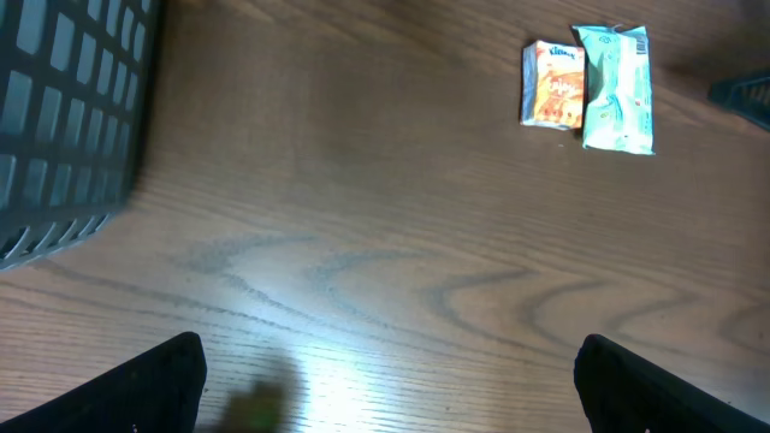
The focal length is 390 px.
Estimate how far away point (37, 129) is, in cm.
18.4
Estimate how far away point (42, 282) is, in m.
0.317
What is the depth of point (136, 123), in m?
0.306
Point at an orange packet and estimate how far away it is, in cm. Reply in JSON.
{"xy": [555, 61], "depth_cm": 35.4}
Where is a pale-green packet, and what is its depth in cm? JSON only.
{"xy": [619, 112], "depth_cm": 37.9}
